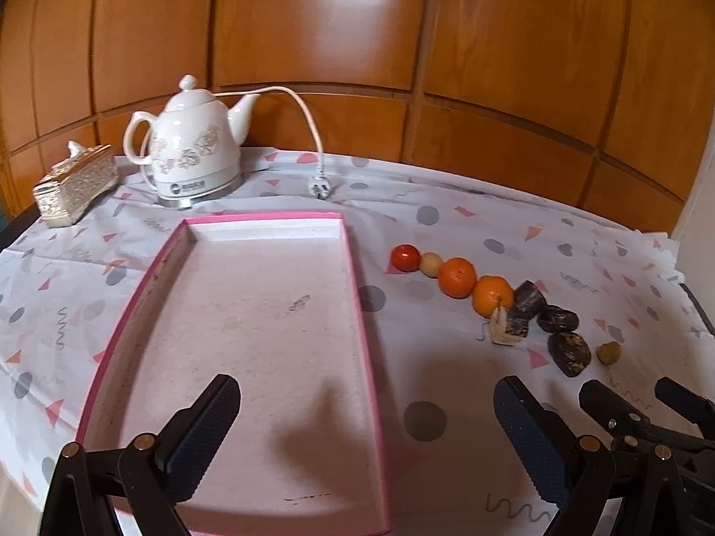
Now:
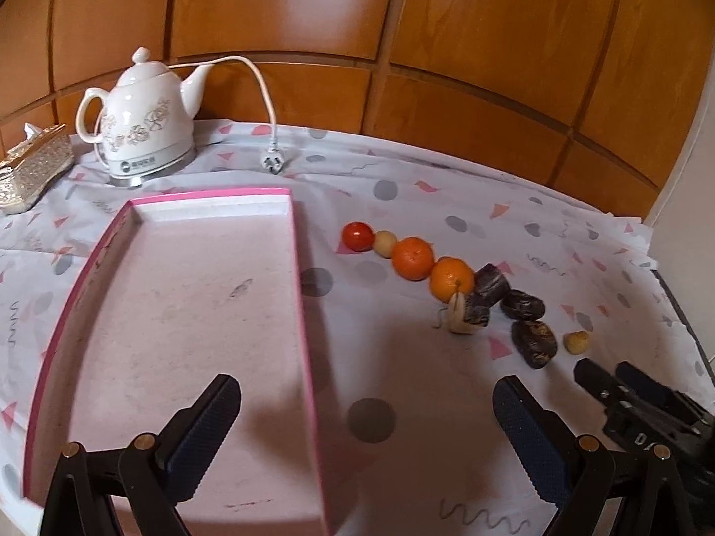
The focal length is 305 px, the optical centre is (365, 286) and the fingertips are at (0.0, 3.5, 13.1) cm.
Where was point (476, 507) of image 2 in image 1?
[520, 502]
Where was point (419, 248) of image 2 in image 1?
[463, 267]
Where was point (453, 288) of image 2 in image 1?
[495, 303]
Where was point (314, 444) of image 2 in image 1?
[376, 443]
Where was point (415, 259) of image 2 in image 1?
[460, 278]
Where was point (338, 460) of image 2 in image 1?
[391, 458]
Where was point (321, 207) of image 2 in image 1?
[369, 231]
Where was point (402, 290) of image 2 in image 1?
[448, 306]
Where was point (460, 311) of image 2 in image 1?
[502, 323]
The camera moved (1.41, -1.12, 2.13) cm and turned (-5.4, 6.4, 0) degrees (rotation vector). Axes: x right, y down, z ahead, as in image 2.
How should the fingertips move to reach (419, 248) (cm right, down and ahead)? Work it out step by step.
Same point in image 1: (463, 267)
Lens distortion: small
Without the rotation = (463, 267) rotated by (5.4, -6.4, 0) degrees = (427, 239)
Parallax in y = 239 - 248 = -9 px, too small to triangulate
Estimated depth ≈ 26.6 cm
Right of the camera = (x - centre x) * depth / focal length = (419 - 365) * 26.6 / 305 = 4.7 cm
Down from the camera = (y - centre y) * depth / focal length = (248 - 286) * 26.6 / 305 = -3.3 cm
From the fingertips = (right, down, depth) - fingertips = (4.7, -3.3, 26.6) - (0.0, 3.5, 13.1) = (4.7, -6.8, 13.5) cm
Between the fingers? no
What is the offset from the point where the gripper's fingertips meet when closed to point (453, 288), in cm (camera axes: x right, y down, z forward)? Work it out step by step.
Same point in image 1: (495, 303)
Lens distortion: too large to triangulate
Estimated depth ≈ 25.0 cm
Right of the camera ≈ 7.4 cm
Down from the camera ≈ 0.2 cm
From the fingertips = (right, down, depth) - fingertips = (7.4, 0.2, 25.0) - (0.0, 3.5, 13.1) = (7.4, -3.3, 11.9) cm
Between the fingers? no
